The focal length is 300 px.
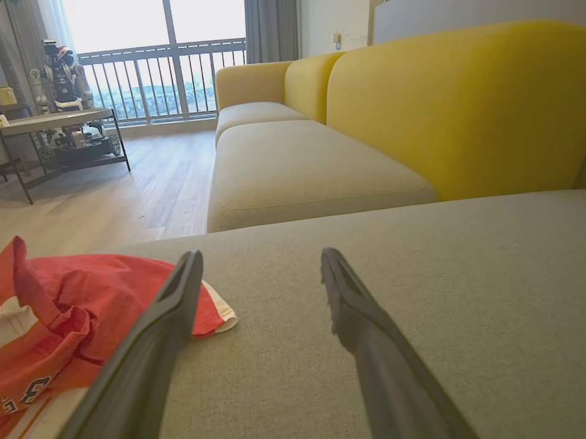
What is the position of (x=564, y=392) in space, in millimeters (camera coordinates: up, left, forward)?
(-135, -210, 247)

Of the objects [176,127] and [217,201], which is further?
[176,127]

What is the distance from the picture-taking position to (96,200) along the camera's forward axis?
151.7cm

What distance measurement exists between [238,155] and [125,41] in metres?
2.773

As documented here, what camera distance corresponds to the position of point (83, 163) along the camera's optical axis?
2.011 meters

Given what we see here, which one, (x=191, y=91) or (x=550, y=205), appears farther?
(x=191, y=91)

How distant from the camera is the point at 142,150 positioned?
2.403 meters

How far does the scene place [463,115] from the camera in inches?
26.71

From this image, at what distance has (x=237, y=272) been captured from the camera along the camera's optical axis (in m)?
0.384

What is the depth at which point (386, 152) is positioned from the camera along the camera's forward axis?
3.196 feet

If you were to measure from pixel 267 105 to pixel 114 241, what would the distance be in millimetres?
1390

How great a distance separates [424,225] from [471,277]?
125 millimetres

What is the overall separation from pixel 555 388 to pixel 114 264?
41.5 centimetres

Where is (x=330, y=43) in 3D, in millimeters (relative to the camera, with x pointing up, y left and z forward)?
(1198, -252, 2017)

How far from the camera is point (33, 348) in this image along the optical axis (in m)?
0.211

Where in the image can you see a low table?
[47,119]

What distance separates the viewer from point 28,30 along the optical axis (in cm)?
229.7

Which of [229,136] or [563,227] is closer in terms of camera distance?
[563,227]
